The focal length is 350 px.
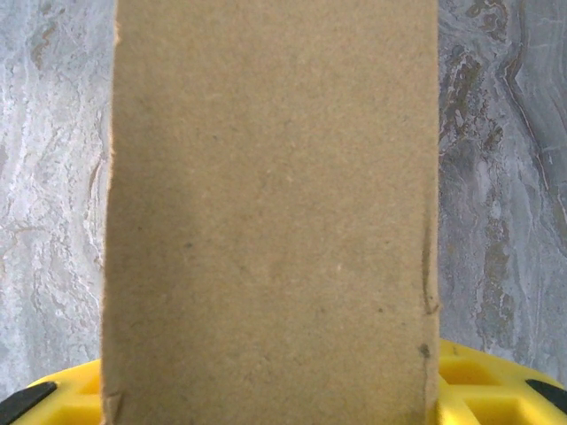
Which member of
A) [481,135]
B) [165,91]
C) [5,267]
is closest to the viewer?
[165,91]

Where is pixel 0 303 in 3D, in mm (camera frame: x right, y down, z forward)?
(-184, 59, 222)

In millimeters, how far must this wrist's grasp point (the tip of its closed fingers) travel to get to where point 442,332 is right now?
261

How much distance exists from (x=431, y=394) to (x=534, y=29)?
1.431 feet

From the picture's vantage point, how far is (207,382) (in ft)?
0.18

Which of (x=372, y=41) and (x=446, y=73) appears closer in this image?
(x=372, y=41)

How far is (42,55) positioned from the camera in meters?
0.24

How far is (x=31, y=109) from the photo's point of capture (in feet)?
0.77

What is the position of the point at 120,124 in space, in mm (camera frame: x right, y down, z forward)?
(-26, -14, 54)

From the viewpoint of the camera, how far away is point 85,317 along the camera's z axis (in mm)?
234

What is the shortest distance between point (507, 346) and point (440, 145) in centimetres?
19.8

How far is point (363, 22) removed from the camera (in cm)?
5.9

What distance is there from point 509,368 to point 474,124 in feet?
1.04

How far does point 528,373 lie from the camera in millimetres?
65

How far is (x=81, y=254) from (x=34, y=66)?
134mm

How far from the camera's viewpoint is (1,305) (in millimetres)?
222

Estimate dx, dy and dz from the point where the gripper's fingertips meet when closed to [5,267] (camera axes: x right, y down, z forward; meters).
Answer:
(-0.184, 0.001, 0.131)

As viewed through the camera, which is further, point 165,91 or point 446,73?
point 446,73

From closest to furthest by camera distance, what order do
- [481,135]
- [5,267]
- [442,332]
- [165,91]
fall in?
[165,91] < [5,267] < [442,332] < [481,135]

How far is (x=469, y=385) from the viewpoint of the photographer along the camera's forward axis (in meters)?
0.06

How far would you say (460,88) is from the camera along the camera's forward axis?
32.5cm

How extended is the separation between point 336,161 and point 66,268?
0.786 ft

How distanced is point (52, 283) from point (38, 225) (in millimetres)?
40

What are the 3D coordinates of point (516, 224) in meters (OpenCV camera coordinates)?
(0.224, 0.011, 0.332)

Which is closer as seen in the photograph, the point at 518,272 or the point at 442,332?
the point at 442,332

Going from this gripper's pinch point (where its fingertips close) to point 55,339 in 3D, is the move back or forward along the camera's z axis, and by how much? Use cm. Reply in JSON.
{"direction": "forward", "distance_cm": 13.5}

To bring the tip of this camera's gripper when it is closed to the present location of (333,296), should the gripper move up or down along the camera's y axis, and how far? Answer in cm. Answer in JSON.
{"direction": "up", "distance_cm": 2.2}
